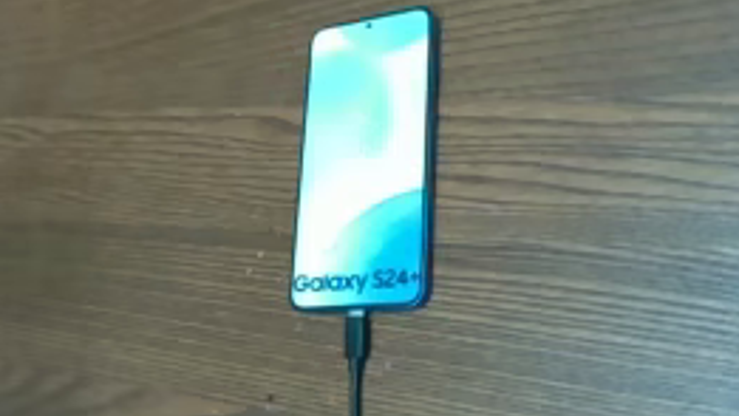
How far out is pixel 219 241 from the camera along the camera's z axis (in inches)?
20.12

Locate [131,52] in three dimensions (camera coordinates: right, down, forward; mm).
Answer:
(-155, -101, 589)

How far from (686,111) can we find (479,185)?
0.100m

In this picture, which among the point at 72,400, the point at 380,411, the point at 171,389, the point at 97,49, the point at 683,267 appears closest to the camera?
the point at 683,267

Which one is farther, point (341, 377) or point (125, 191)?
point (125, 191)

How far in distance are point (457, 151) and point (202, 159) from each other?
16.1cm

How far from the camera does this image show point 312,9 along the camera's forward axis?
1.727 feet

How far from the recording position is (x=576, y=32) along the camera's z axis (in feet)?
1.454

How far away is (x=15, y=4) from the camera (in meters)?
0.666

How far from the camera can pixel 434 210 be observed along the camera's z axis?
45.2 cm

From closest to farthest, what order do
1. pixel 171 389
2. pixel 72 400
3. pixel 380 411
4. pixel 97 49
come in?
pixel 380 411 < pixel 171 389 < pixel 72 400 < pixel 97 49

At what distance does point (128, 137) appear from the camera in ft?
1.864

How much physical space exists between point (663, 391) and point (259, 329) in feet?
0.675

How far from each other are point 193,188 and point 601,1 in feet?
0.813

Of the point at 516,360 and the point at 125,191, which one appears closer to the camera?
the point at 516,360

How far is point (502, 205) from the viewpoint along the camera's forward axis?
1.433 feet

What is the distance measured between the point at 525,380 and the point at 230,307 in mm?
168

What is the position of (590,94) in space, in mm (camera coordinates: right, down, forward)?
(103, -53, 431)

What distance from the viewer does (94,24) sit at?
61.7 cm

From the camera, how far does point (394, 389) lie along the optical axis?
43.6 centimetres

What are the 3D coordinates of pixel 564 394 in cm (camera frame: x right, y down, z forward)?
(8.3, 8.0, 39.9)

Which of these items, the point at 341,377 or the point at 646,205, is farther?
the point at 341,377

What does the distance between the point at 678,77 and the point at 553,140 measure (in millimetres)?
62
